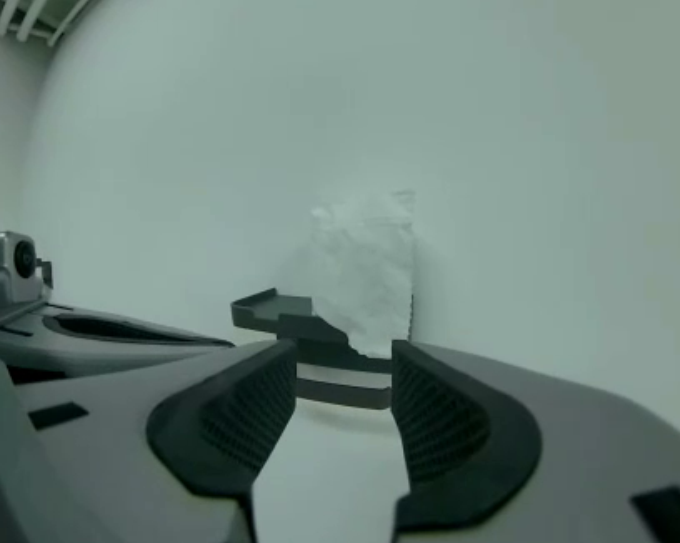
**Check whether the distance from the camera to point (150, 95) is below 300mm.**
no

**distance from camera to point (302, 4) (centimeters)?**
26.6cm

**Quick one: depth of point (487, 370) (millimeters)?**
82mm

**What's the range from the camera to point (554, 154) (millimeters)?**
214mm

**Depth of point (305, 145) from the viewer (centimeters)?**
29.3cm

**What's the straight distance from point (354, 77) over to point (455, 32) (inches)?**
6.1in

